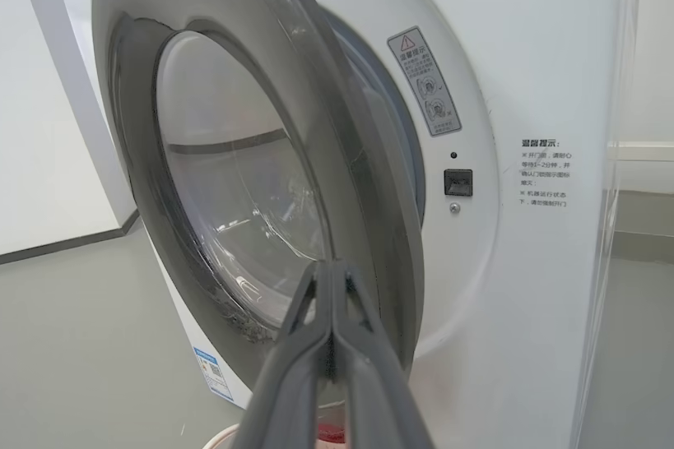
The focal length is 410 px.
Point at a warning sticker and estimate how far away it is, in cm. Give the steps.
Pixel: (425, 82)
Endpoints: (402, 32), (450, 133)
Size in the image = sqrt((450 - 402)^2 + (133 - 32)^2) = 112 px
Actual size ≈ 8.6 cm
Distance from the camera = focal length * actual size / size in the image = 410 * 8.6 / 112 = 31.5 cm
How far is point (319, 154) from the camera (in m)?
0.22
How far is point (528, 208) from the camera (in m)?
0.29
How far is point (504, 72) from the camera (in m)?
0.27
